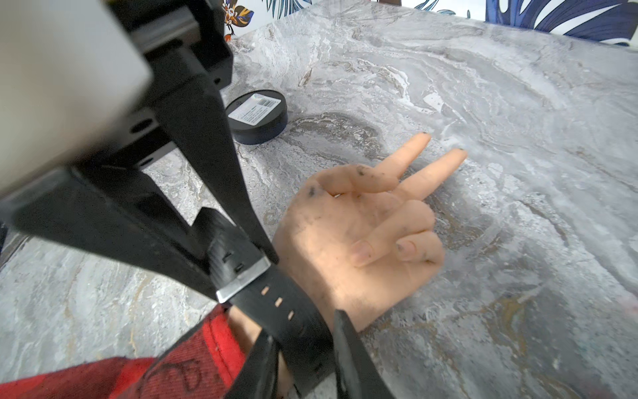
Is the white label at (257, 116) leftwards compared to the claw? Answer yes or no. yes
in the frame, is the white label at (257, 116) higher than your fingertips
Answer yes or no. yes
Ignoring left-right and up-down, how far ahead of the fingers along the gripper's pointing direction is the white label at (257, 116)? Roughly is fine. 0.21 m
